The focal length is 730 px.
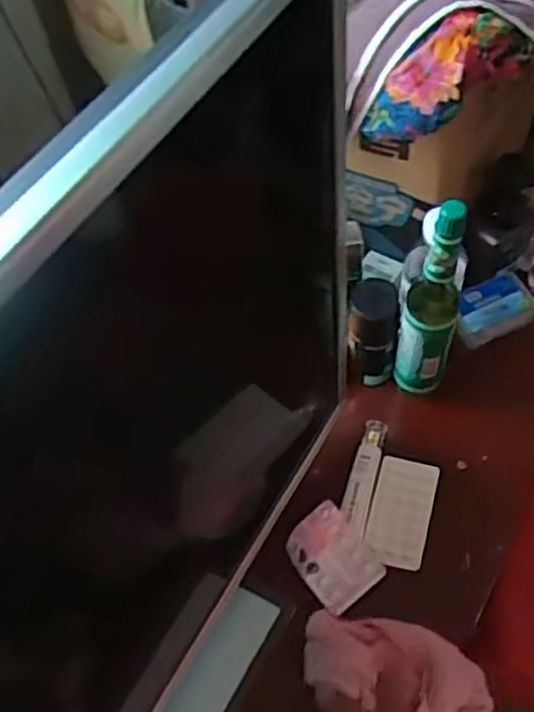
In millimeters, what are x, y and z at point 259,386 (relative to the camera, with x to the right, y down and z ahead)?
(-5, 32, 736)

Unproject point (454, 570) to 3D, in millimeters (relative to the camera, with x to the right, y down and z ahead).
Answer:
(168, 193, 627)

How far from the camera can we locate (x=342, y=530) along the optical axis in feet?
2.063

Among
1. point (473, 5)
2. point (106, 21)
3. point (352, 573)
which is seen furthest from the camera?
point (106, 21)

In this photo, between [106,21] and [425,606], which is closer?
[425,606]

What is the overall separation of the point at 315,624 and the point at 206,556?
118 mm

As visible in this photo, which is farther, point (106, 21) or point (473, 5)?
point (106, 21)

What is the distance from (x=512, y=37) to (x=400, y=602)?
465 mm

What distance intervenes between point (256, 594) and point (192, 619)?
56mm

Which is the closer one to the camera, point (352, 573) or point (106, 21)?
point (352, 573)

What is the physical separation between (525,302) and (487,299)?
0.041 m

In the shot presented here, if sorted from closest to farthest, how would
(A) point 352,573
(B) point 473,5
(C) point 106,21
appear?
(B) point 473,5 → (A) point 352,573 → (C) point 106,21

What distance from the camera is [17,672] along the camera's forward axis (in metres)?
0.588

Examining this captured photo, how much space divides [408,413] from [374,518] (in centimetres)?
11.2

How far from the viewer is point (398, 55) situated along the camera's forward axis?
528 mm

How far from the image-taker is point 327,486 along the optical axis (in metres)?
0.697

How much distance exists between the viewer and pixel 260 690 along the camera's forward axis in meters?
0.574

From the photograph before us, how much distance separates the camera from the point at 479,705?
0.521m

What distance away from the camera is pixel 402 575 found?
0.620 metres

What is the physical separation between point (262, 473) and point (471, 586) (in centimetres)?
21.4

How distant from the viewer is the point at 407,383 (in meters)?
0.698

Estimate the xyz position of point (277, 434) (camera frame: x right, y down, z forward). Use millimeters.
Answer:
(12, 76, 690)

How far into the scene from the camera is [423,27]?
51.6 centimetres
